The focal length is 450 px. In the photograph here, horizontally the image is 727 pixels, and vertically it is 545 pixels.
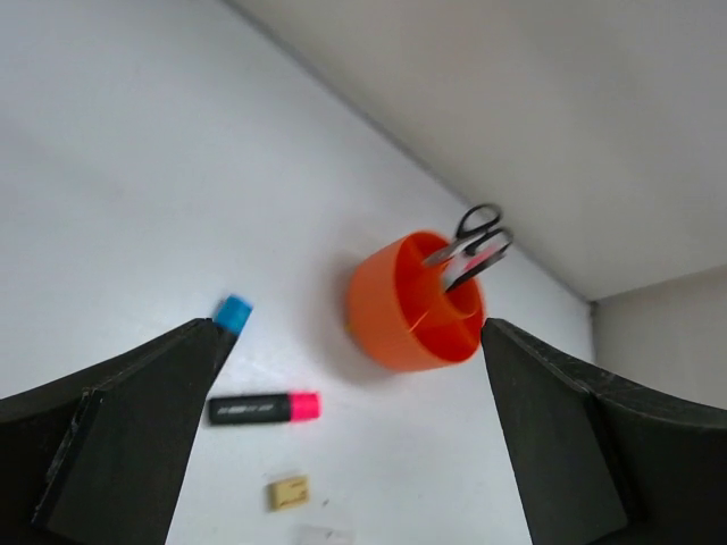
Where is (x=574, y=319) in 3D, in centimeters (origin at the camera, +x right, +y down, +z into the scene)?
(40.9, 8.0, 87.1)

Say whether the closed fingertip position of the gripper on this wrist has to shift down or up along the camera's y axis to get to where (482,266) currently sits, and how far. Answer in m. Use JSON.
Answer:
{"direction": "up", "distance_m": 0.030}

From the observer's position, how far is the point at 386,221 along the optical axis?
596 millimetres

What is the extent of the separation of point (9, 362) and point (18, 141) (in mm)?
172

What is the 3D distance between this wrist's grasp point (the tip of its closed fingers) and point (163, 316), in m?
0.278

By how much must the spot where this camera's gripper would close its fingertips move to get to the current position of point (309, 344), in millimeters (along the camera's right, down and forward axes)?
(-53, 51, 308)

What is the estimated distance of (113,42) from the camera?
41.6 centimetres

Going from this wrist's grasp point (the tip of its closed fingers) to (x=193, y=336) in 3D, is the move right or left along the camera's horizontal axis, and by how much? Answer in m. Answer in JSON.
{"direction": "left", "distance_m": 0.045}

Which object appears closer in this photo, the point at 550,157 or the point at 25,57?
the point at 25,57

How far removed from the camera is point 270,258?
459 millimetres

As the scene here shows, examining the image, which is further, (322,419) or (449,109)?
(449,109)

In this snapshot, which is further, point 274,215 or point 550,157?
point 550,157

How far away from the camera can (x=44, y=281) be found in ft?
1.067

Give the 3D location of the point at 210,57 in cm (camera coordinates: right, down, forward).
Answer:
(-17.2, -24.5, 48.7)

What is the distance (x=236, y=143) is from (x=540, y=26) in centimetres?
37.3

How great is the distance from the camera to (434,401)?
0.551 metres

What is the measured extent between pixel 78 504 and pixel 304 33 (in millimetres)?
609

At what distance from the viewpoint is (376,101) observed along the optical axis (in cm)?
63.8

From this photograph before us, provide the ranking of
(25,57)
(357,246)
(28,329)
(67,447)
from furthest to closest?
(357,246), (25,57), (28,329), (67,447)

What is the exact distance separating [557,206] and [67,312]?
700mm

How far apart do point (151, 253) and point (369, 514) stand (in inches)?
12.83

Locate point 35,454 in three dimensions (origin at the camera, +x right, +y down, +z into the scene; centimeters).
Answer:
(-5.2, 2.8, 6.9)

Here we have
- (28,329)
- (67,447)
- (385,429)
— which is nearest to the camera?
(67,447)

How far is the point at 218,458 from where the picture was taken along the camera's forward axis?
14.45 inches

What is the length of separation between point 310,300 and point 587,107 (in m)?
0.445

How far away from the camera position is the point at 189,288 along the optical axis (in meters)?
0.394

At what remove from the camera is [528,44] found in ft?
1.739
